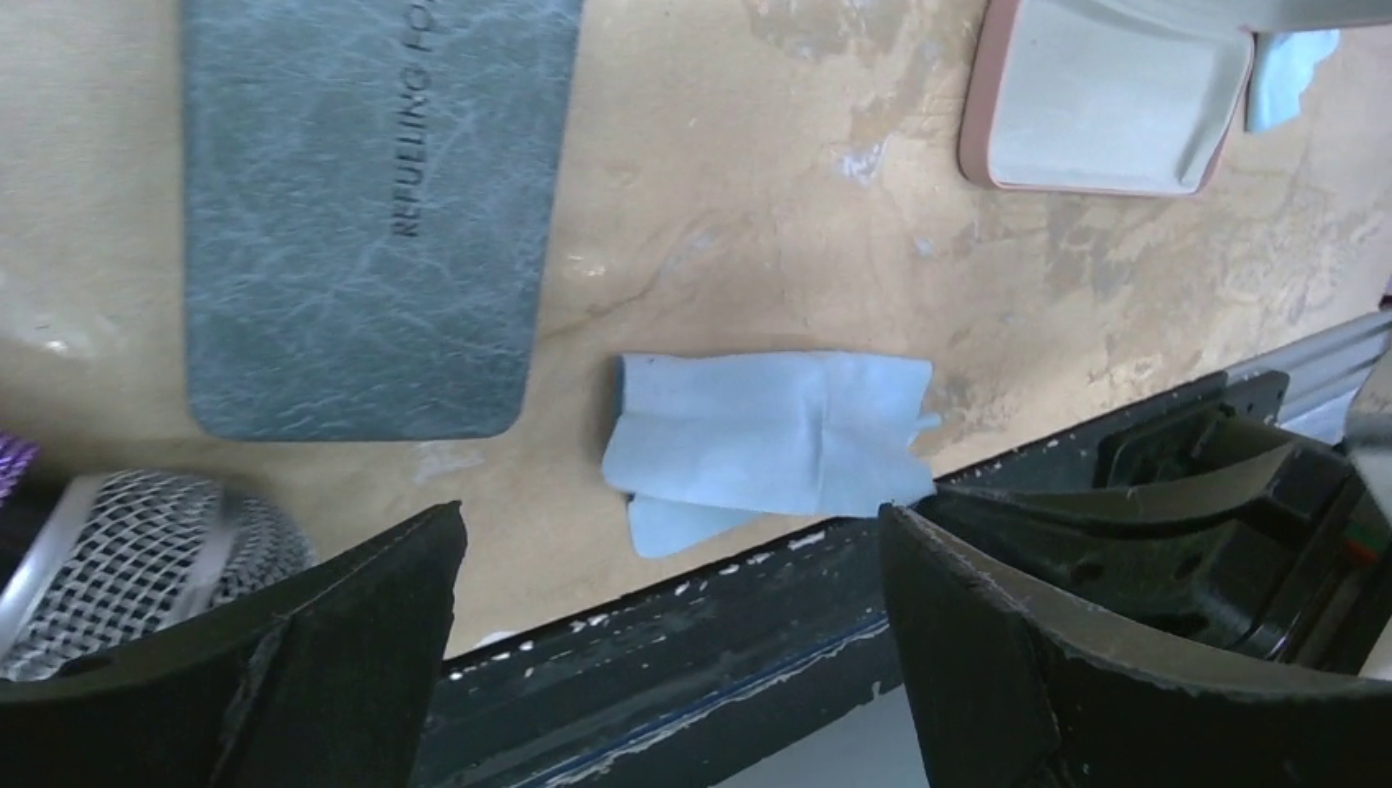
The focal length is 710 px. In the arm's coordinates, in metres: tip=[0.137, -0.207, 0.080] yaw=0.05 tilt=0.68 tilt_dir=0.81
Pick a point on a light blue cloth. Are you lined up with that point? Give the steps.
Light blue cloth: pixel (760, 434)
Where the gripper would land if lowered straight down: (549, 399)
Gap right in the picture ≈ 0.062 m
Gap up in the picture ≈ -0.017 m
Picture right, in the arm's axes = (cos(yaw), sin(yaw)) = (cos(0.05), sin(0.05)) = (0.999, 0.050)
Picture up, in the arm's axes = (-sin(yaw), cos(yaw)) = (-0.050, 0.999)
Move = gap right × picture right + gap up × picture up = 0.062 × (0.999, 0.050) + (-0.017) × (-0.050, 0.999) = (0.063, -0.014) m
Goal = tip + move = (0.137, -0.207) + (0.063, -0.014) = (0.200, -0.221) m
Distance to move = √(0.063² + (-0.014)²) = 0.065 m
Lined up (within 0.02 m)? 0.065 ≥ 0.02, so no
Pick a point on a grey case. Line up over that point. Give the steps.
Grey case: pixel (375, 107)
Where the gripper would land if lowered straight down: (549, 399)
Gap right in the picture ≈ -0.041 m
Gap up in the picture ≈ 0.079 m
Picture right, in the arm's axes = (cos(yaw), sin(yaw)) = (cos(0.05), sin(0.05)) = (0.999, 0.050)
Picture up, in the arm's axes = (-sin(yaw), cos(yaw)) = (-0.050, 0.999)
Move = gap right × picture right + gap up × picture up = -0.041 × (0.999, 0.050) + 0.079 × (-0.050, 0.999) = (-0.045, 0.077) m
Goal = tip + move = (0.137, -0.207) + (-0.045, 0.077) = (0.092, -0.130) m
Distance to move = √((-0.045)² + 0.077²) = 0.089 m
Already lined up (within 0.02 m)? 0.089 ≥ 0.02, so no
